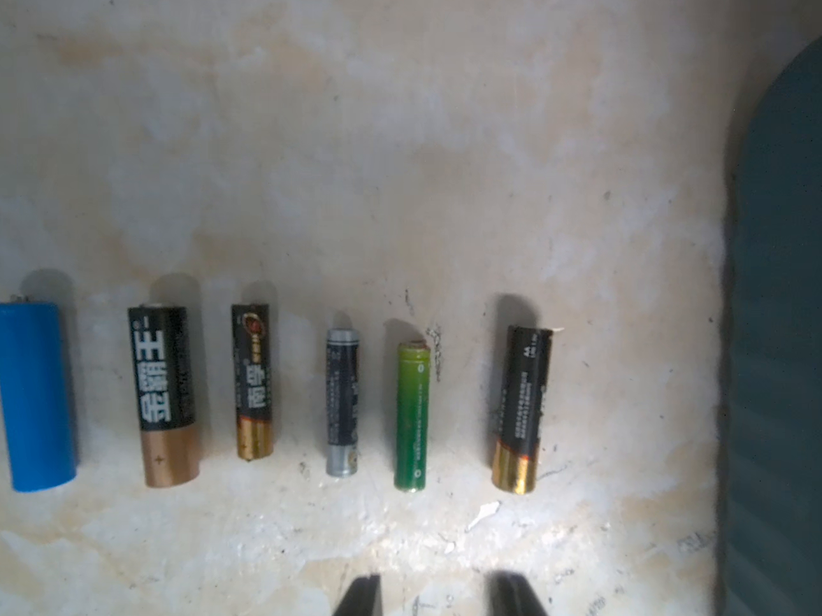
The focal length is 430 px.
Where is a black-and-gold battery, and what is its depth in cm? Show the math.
Position in the image: (521, 410)
Opposite edges: (511, 492), (531, 327)
Size in the image = √((531 − 511)² + (492 − 327)²) = 166 px
Real size ≈ 4.8 cm
Depth = focal length × real size ÷ size in the image = 430 × 4.8 ÷ 166 = 12.4 cm
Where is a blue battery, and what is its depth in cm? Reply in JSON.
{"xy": [31, 398], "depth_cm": 11.6}
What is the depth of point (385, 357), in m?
0.136
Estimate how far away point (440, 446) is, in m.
0.141
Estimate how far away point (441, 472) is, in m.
0.143
